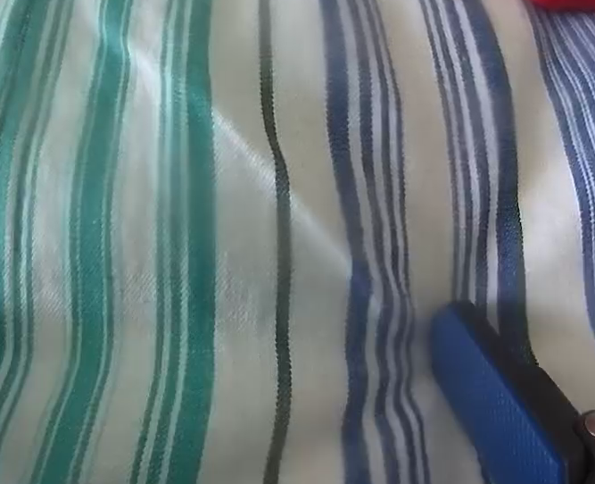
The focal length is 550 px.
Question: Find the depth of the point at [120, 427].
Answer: 3.1 in

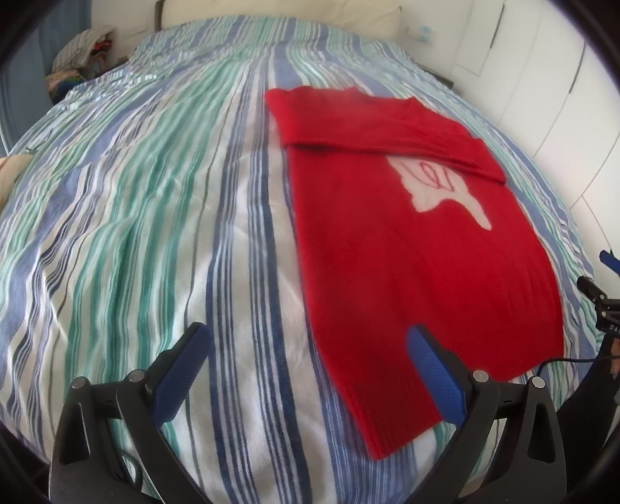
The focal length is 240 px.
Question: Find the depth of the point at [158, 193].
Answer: 6.9 in

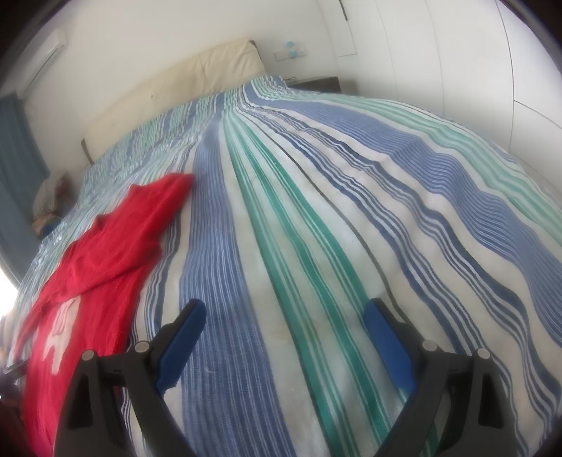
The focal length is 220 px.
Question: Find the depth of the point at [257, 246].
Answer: 6.0 in

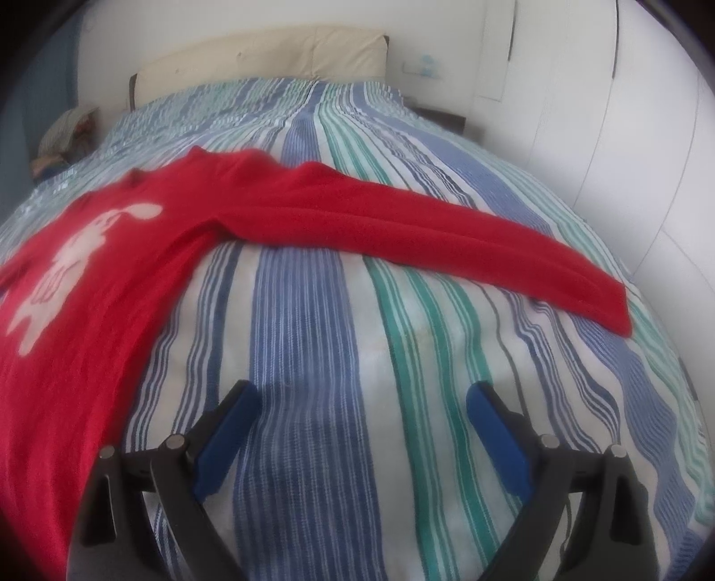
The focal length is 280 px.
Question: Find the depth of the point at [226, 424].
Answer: 3.1 in

